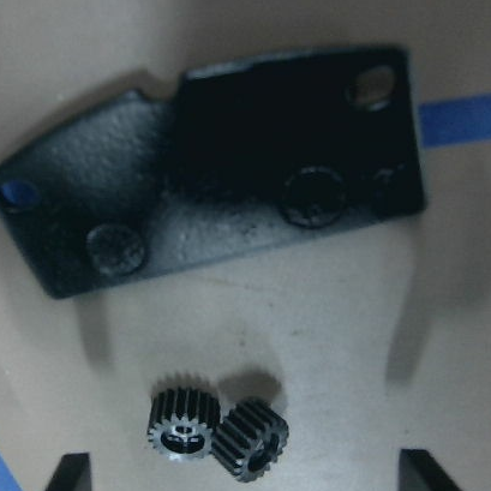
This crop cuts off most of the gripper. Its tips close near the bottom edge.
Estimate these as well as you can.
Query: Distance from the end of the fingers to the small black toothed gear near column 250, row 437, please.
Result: roughly 11 millimeters
